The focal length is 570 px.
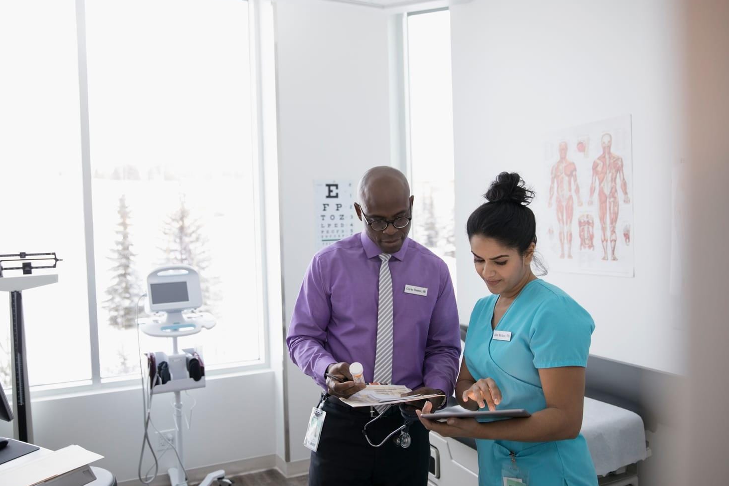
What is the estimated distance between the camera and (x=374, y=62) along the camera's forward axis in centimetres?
392

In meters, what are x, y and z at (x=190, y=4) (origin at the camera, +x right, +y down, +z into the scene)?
(-1.17, -1.61, 3.81)

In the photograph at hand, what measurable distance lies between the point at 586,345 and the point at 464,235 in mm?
2265

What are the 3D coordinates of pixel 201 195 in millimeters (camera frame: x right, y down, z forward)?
(-1114, -327, 3878)

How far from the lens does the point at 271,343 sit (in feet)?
13.1

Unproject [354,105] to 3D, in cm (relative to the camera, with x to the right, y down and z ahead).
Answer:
(-7, -94, 387)

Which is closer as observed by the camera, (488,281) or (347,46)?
(488,281)

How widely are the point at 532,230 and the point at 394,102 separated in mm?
2894

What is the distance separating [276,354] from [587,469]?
2.66 metres

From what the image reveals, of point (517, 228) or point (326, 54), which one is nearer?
point (517, 228)

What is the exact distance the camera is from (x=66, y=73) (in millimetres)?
3485

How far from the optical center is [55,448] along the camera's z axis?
128 inches

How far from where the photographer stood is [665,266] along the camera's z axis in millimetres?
2300

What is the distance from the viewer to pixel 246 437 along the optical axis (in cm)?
381

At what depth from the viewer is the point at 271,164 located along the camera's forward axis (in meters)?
3.84

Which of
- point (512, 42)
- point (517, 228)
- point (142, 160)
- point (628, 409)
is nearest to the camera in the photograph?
point (517, 228)

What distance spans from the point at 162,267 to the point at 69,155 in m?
1.00

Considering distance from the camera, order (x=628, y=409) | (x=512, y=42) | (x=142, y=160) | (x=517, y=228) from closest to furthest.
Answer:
(x=517, y=228) → (x=628, y=409) → (x=512, y=42) → (x=142, y=160)

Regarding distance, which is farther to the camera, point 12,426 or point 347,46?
point 347,46

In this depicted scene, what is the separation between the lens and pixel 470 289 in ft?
11.7

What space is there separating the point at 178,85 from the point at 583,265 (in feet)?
9.18

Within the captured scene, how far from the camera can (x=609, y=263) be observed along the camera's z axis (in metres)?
2.60

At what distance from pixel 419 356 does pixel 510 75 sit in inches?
78.0
